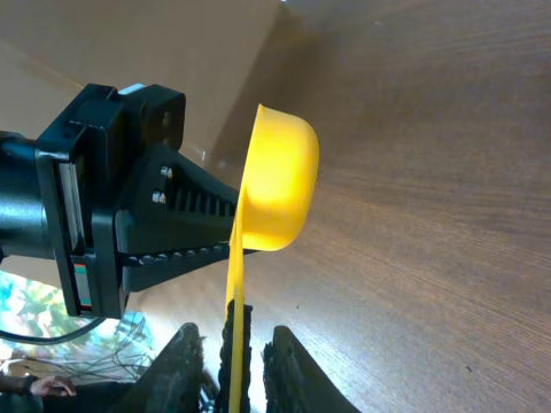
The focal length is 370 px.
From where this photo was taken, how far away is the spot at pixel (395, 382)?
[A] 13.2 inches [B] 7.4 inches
A
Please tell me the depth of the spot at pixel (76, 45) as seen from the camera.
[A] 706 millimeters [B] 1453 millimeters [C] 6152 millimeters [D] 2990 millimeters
A
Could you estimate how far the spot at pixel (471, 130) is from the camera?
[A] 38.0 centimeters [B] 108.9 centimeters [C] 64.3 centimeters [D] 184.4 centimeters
A
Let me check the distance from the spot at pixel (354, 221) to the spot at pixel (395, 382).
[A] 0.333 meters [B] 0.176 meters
B
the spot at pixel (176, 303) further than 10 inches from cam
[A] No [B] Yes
B
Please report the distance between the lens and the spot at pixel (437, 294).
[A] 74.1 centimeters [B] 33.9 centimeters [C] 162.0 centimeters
B
